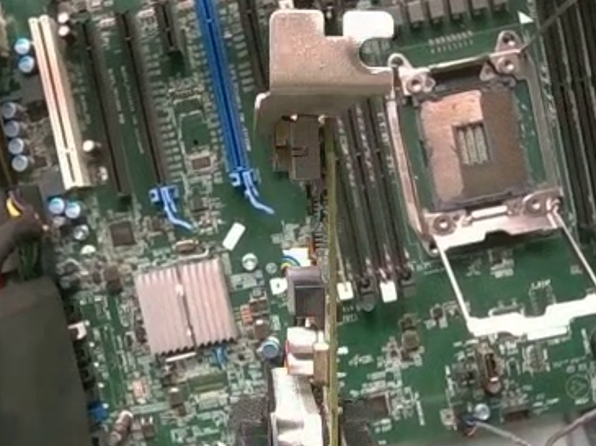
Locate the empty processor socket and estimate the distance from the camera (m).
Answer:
[472,142], 0.328 m

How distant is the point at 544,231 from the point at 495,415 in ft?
0.322

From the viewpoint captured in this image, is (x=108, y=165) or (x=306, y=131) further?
(x=108, y=165)

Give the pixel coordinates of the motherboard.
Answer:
(235, 365)

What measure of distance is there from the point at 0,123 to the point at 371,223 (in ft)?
0.644

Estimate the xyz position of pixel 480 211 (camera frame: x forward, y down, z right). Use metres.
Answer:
(0.324, -0.006, 0.090)

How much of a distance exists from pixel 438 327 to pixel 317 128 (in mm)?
221

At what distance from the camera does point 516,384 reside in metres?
0.334

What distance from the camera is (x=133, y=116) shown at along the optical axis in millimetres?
325

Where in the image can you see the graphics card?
[319, 234]

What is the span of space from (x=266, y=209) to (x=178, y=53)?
9.1 centimetres

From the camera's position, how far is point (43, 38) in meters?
0.311

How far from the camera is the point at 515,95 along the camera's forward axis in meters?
0.326

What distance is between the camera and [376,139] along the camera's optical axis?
324mm

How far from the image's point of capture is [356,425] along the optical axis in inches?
5.44

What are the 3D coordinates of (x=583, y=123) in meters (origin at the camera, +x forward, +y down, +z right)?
(0.325, -0.049, 0.141)

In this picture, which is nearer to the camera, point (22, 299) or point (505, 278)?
point (22, 299)

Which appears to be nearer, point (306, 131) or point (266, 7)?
point (306, 131)

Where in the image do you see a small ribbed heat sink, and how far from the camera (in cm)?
(186, 309), 32.4 cm

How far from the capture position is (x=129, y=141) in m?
0.326

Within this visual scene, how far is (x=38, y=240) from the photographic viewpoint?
0.285 m
